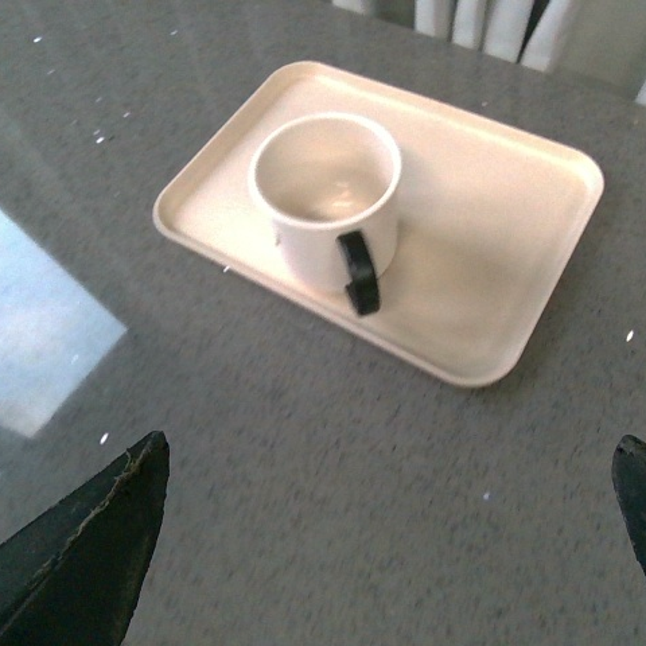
**Question:** How far must the end effector move forward until its tips are level with the mug at (325, 175)?
**Answer:** About 0.284 metres.

**Question:** Which way should the end effector shift to line up with the mug at (325, 175), left or right?
**Answer:** Left.

